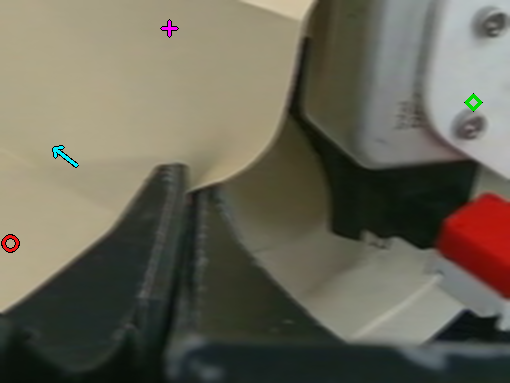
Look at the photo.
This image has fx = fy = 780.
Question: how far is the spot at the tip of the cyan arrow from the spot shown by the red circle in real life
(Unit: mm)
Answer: 35 millimetres.

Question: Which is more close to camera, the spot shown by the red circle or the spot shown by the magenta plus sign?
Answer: The spot shown by the magenta plus sign.

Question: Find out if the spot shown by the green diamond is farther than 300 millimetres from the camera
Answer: No.

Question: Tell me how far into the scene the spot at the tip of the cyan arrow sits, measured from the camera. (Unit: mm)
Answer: 163 millimetres.

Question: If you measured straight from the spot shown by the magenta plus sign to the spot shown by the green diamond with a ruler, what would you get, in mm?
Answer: 56 millimetres.

